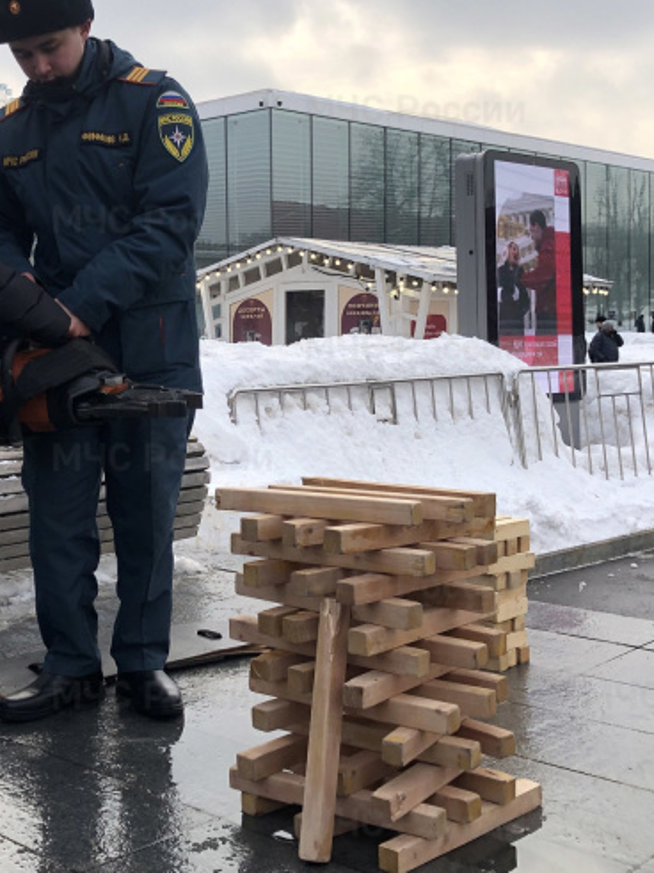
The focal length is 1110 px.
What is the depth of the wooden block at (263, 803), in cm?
287.7
